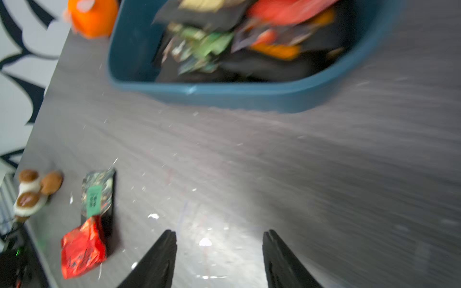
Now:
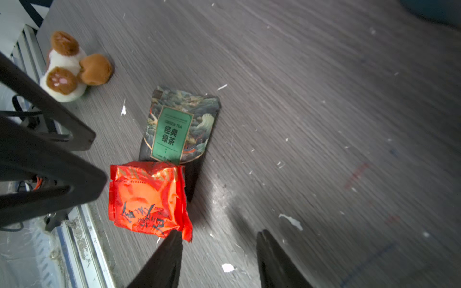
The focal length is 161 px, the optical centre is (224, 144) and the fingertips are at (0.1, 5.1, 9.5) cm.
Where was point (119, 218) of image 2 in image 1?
[68, 272]
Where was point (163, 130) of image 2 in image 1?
[89, 200]
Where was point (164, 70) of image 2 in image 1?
[89, 165]
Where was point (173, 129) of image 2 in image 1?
[94, 197]
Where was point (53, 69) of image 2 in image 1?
[20, 195]
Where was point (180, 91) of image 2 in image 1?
[95, 173]
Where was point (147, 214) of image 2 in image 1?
[83, 257]
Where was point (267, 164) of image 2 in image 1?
[139, 191]
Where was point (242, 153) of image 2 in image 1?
[129, 192]
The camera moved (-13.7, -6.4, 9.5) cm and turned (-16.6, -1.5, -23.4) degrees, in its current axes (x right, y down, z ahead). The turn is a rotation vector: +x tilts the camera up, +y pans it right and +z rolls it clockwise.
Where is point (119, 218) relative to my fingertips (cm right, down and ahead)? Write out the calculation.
Match in image 1: (68, 272)
Lens distortion: small, but non-square pixels can throw off triangulation
Depth by eye: about 14.3 cm
Right of the camera: about -9.3 cm
Down from the camera: about 6.1 cm
From the fingertips = (right, down, depth) - fingertips = (-9.3, 6.1, 14.3) - (0.1, 5.1, 9.5) = (-9.4, 1.0, 4.8) cm
Is that point where the fingertips would close? no
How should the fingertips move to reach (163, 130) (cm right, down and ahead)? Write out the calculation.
Match in image 1: (89, 200)
Lens distortion: small
With the camera's turn undone = (89, 200) rotated by (16.6, 1.5, 23.4) degrees = (96, 97)
Disparity in x = 96 - 163 = -67 px
Pixels from centre = 96 - 224 = -128 px
Depth = (focal length * move right - pixels from centre * move ahead) / disparity = (161 * (-13.7) - (-128) * 9.5) / (-67) = (-2205.7 - (-1216)) / (-67) = -989.7 / (-67) = 14.8 cm
Right of the camera = (x - centre x) * depth / focal length = (163 - 224) * 14.8 / 161 = -5.6 cm
Down from the camera = (y - centre y) * depth / focal length = (130 - 144) * 14.8 / 161 = -1.3 cm
From the fingertips = (right, down, depth) - fingertips = (-5.6, -1.3, 14.8) - (0.1, 5.1, 9.5) = (-5.7, -6.4, 5.3) cm
Is that point where the fingertips would close? no
